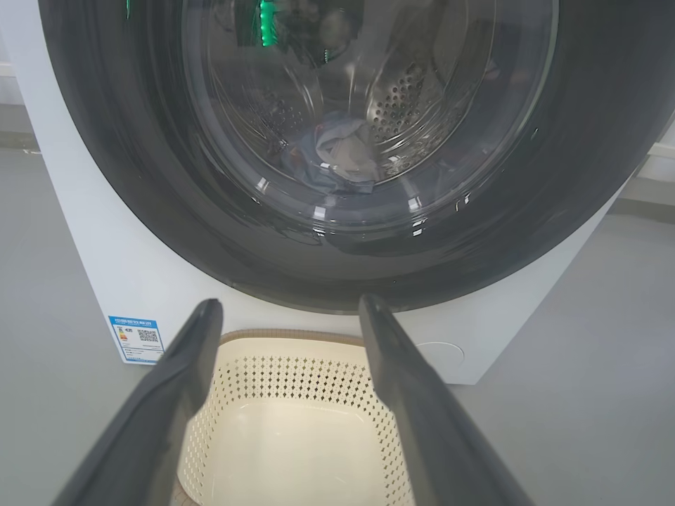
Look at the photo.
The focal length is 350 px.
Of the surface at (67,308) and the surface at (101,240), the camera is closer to the surface at (101,240).
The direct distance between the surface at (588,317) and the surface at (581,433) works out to twelve inches.
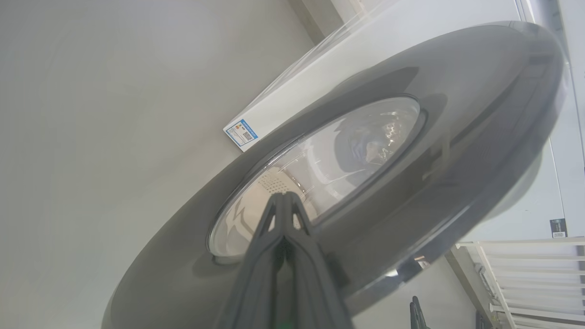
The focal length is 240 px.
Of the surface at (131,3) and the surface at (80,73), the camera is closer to the surface at (80,73).
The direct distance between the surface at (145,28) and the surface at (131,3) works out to three inches.
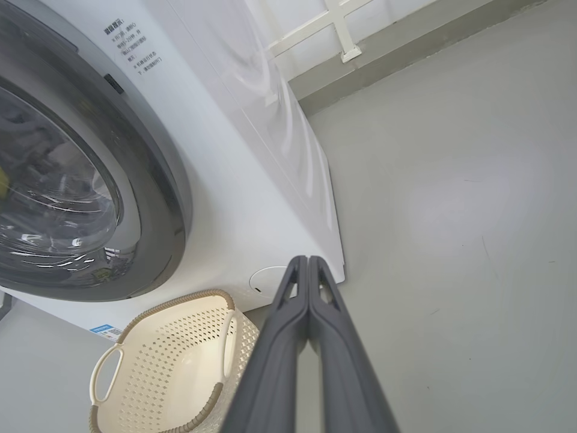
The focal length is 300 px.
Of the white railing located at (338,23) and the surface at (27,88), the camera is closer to the surface at (27,88).
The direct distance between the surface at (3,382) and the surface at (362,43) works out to sixty-five inches.
